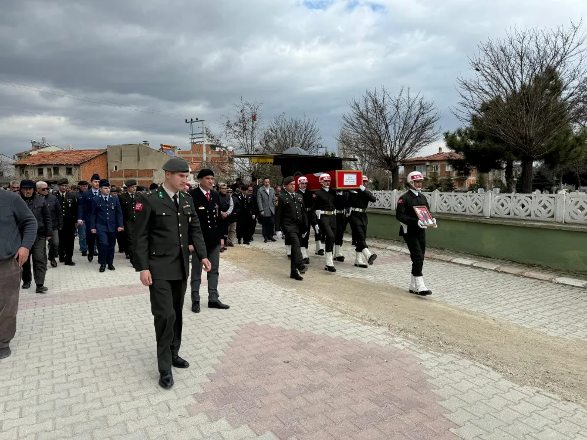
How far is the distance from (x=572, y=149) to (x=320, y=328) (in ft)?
52.2

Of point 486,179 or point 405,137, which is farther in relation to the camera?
point 486,179

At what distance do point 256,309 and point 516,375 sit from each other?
11.2 ft

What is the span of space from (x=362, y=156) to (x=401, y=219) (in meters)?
15.8

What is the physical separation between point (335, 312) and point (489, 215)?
6.42 meters

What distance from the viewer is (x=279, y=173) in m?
24.6

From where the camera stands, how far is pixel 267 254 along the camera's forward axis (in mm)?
11195

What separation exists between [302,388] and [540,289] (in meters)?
6.01

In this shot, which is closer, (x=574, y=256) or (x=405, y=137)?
(x=574, y=256)

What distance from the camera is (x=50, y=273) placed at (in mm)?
8805

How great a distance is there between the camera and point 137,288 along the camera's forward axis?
24.2ft

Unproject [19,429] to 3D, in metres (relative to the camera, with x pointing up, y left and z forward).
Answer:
(-1.54, 2.01, 2.99)

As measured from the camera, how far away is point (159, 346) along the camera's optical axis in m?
3.72

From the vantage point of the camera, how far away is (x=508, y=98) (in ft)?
41.1

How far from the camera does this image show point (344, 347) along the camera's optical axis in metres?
4.57

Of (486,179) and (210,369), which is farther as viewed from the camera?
(486,179)

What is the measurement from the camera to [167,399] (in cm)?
345

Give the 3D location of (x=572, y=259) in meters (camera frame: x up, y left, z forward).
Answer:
(-0.81, -5.72, 8.35)

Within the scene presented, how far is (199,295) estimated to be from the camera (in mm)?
6504

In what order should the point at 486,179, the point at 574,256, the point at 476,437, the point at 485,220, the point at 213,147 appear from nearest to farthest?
the point at 476,437 < the point at 574,256 < the point at 485,220 < the point at 213,147 < the point at 486,179

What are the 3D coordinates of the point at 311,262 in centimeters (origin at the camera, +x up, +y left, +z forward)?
(-105, -44, 1000)

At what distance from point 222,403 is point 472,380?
2.32m

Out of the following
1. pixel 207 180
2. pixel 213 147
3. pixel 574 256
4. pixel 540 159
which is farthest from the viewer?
pixel 213 147
